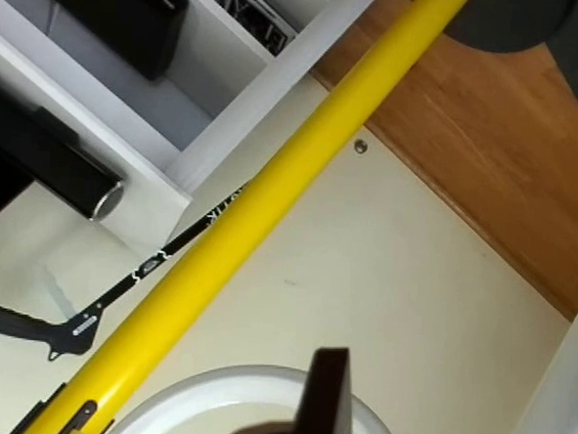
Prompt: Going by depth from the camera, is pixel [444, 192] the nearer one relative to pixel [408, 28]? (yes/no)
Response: No.

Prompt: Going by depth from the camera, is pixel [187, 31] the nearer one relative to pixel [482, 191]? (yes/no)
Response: Yes.

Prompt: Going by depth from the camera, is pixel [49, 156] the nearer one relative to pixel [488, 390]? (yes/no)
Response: Yes.

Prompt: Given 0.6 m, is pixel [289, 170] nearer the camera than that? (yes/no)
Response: No.

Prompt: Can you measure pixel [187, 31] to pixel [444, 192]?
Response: 0.78 m.

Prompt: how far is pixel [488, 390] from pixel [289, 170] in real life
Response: 1.01 m.

